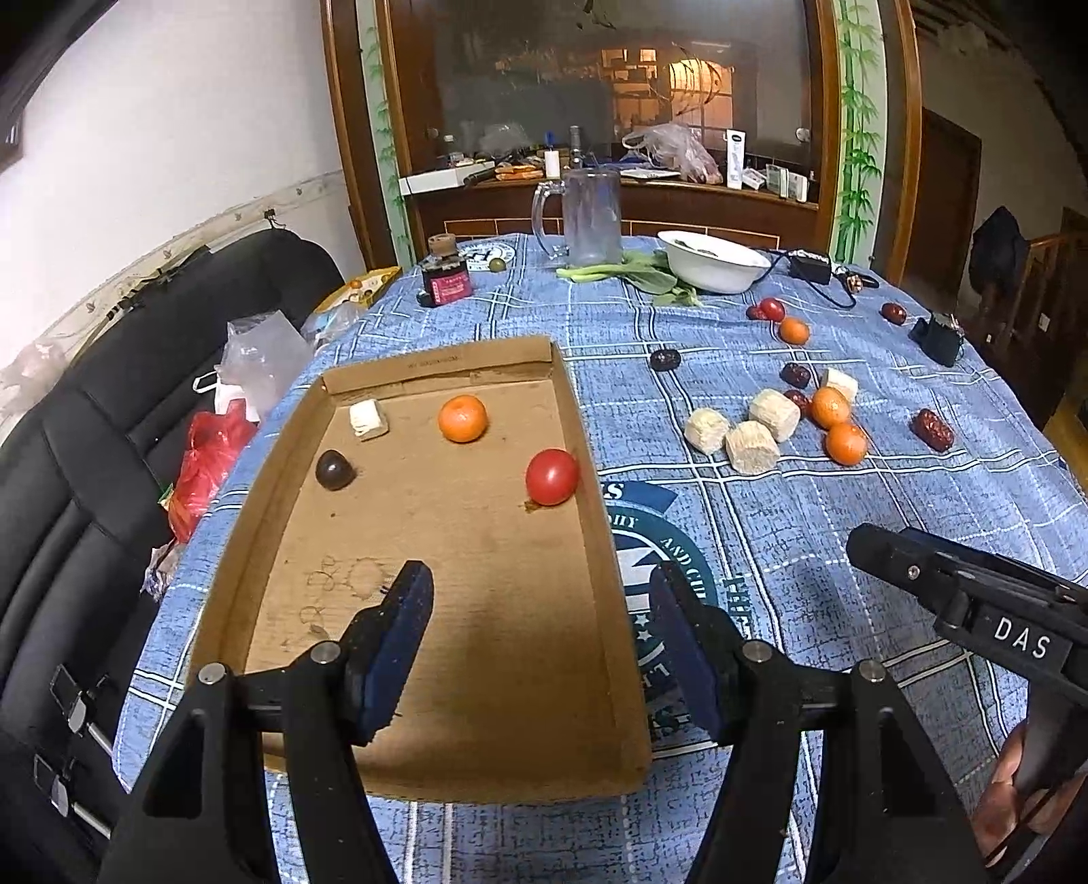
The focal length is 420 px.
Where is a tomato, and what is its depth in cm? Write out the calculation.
Pixel: (551, 477)
Edge pixels: (552, 448), (552, 506)
Size in pixels = 506 − 448 = 58 px
Physical size ≈ 3.3 cm
Distance from the camera = focal length × physical size / size in pixels = 420 × 3.3 / 58 = 23.9 cm
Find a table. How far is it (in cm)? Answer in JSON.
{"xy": [816, 544], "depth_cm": 20.5}
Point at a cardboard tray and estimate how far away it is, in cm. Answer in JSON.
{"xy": [599, 544], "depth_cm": 19.5}
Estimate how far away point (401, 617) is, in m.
0.090
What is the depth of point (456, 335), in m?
0.391
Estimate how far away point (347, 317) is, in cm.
93.4
